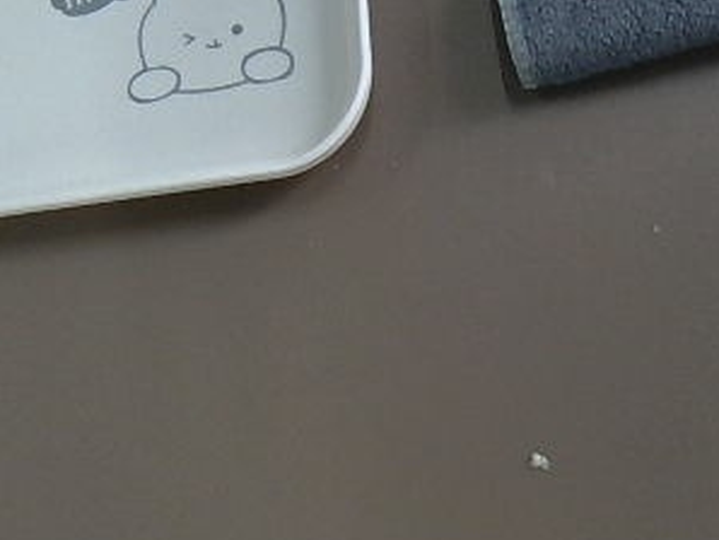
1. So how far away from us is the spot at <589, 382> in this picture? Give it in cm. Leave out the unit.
33.3
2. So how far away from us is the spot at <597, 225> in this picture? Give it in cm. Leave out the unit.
34.2
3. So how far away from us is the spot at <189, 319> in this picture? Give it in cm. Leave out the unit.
37.7
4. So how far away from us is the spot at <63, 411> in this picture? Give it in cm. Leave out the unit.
38.5
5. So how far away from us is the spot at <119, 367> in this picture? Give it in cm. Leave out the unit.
38.2
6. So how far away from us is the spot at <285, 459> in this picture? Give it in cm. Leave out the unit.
35.8
